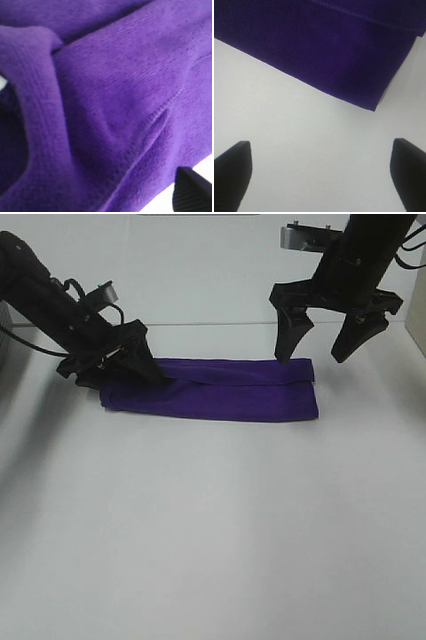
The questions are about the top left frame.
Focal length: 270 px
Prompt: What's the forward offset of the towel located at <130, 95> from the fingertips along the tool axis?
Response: 1.8 cm

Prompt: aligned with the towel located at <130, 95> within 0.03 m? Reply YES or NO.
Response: NO

